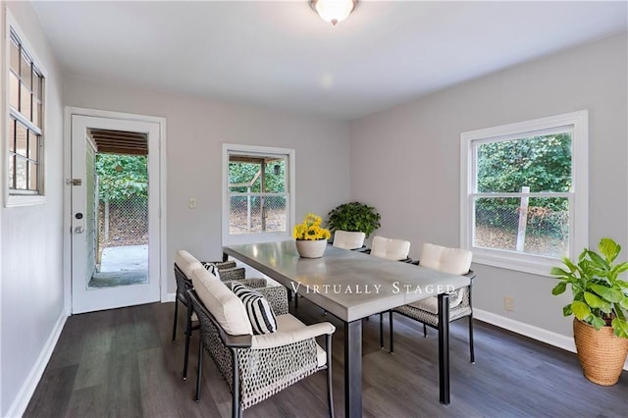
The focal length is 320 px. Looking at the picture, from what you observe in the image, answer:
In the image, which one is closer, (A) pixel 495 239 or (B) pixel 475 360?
(B) pixel 475 360

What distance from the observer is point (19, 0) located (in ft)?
6.09

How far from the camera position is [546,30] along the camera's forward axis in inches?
91.9

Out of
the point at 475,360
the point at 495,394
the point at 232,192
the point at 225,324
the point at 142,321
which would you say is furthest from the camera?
the point at 232,192

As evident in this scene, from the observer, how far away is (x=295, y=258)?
105 inches

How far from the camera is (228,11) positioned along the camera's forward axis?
2107 millimetres

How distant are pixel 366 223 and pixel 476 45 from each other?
2.55m

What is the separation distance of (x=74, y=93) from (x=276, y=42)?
2.31 m

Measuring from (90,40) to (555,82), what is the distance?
3806mm

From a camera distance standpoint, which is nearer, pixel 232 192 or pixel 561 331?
pixel 561 331

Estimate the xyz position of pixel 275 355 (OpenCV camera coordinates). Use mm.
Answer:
(-181, 684, 1490)

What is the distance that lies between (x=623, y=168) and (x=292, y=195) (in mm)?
3433

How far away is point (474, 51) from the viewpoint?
2654 millimetres

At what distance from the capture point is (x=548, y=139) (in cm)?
284

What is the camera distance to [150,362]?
2.40 metres

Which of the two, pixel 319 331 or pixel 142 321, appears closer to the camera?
pixel 319 331

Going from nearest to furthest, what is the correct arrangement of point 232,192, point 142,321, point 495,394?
point 495,394, point 142,321, point 232,192

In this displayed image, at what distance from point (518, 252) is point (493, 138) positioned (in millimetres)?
1145

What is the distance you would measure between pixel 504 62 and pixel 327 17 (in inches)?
72.2

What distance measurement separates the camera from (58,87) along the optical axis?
2961mm

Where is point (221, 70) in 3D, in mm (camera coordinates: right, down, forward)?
(-887, -1329, 3061)

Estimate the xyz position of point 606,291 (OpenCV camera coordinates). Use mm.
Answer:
(1866, 528, 2037)

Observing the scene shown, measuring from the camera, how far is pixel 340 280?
1.97 meters
